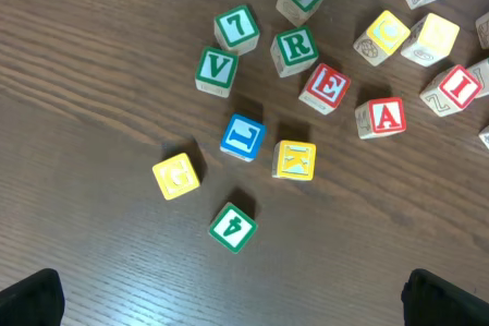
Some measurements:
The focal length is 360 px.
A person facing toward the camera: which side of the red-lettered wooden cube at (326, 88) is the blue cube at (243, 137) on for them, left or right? Right.
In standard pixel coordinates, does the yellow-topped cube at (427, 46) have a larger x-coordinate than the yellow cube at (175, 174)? Yes.
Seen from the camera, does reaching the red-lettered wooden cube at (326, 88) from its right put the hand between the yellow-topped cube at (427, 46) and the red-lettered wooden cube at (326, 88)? Yes.
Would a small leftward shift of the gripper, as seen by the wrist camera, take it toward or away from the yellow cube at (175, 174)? Toward.
